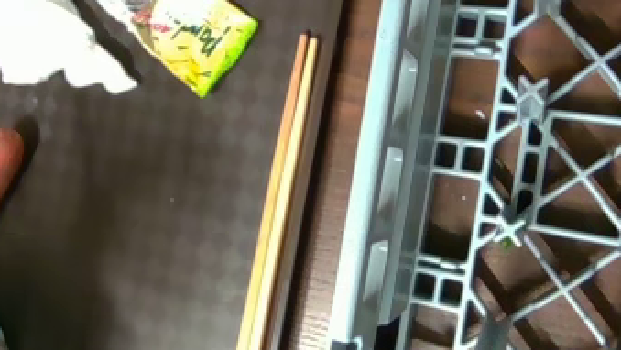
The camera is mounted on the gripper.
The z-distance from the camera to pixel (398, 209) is 0.263m.
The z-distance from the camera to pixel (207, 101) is 0.363m.
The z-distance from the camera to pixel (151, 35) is 0.366m.
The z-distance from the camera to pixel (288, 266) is 0.339m.
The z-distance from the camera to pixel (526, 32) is 0.298m.
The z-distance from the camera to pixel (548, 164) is 0.287m.
